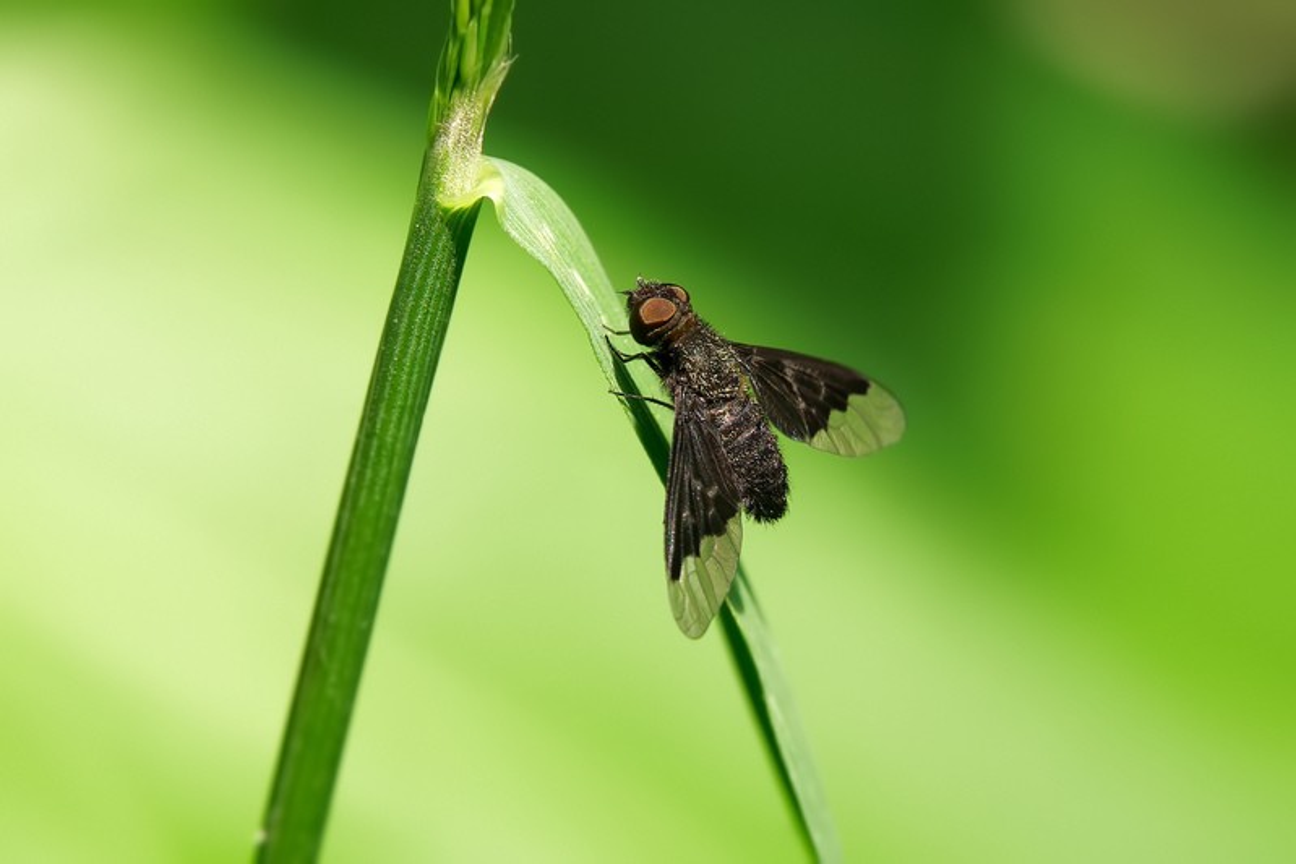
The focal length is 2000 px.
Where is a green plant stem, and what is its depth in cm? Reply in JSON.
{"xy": [364, 522], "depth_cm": 7.5}
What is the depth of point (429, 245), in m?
0.07
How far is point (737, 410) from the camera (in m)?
0.11
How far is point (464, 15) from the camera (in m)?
0.07
